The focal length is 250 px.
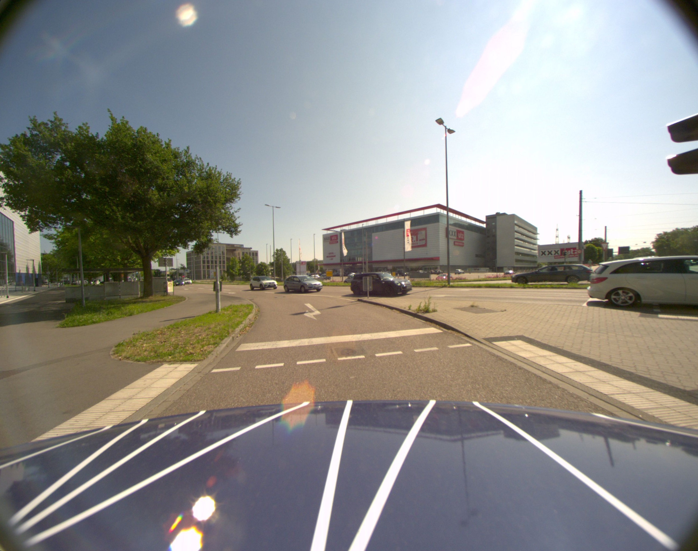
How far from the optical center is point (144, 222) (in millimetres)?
13681

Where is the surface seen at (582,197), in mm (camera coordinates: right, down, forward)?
(33475, -11592, 35410)

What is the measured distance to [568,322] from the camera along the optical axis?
6.39m

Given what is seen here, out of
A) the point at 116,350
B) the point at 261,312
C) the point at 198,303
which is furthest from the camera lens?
the point at 198,303

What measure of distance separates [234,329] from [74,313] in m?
12.2

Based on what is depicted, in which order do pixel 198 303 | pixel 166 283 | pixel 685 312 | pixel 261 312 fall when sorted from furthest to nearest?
1. pixel 166 283
2. pixel 198 303
3. pixel 261 312
4. pixel 685 312

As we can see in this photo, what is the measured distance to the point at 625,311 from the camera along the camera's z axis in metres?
7.54

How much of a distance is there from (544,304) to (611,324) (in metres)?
3.46

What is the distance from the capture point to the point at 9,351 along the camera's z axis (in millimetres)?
6181

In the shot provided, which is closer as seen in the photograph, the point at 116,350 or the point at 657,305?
the point at 116,350

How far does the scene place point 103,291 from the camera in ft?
61.1

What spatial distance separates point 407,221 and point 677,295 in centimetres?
3586

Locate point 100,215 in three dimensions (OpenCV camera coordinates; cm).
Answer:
(-1426, -360, 1400)

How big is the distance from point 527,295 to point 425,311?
724cm

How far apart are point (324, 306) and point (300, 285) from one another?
8717mm

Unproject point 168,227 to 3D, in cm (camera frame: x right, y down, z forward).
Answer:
(-995, -275, 1338)

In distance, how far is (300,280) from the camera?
20.8m

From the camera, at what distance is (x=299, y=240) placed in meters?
63.0

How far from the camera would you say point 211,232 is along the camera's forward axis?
53.1ft

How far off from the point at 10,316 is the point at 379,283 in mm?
19107

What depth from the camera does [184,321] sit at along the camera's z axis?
31.2 ft

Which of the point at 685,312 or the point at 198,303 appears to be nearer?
the point at 685,312
